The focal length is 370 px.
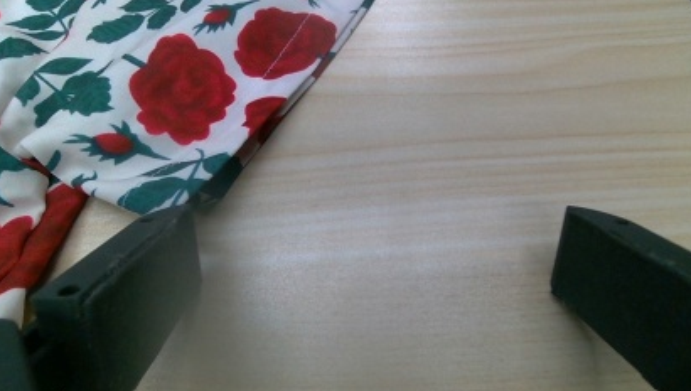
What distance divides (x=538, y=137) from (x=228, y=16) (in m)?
0.113

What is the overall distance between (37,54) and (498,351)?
0.174 metres

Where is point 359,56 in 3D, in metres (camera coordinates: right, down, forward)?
(0.005, -0.051, 0.135)

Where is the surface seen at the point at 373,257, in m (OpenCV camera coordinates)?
(0.008, 0.017, 0.100)

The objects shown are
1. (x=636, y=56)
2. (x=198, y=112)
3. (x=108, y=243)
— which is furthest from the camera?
(x=636, y=56)

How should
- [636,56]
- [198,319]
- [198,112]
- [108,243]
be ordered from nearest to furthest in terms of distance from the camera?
[108,243], [198,319], [198,112], [636,56]

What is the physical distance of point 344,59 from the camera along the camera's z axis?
134 mm

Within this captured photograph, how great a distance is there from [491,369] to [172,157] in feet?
0.334

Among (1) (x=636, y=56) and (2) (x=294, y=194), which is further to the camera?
(1) (x=636, y=56)

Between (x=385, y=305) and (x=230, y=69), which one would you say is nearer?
(x=385, y=305)

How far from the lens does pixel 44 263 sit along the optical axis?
9.8 centimetres

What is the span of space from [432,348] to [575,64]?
115 mm

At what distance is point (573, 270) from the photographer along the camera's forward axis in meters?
0.080

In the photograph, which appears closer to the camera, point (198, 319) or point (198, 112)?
point (198, 319)

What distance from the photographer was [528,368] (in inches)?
3.48

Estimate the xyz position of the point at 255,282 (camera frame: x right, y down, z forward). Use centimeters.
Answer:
(-2.4, 2.3, 9.7)

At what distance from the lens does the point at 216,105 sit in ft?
0.376

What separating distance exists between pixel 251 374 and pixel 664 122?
5.92 inches

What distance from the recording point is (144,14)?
13.5 cm

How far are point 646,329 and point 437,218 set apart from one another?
5.2 cm

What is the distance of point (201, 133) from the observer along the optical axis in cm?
10.9

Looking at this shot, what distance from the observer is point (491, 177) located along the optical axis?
0.112 metres

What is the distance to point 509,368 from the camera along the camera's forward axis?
0.088 metres
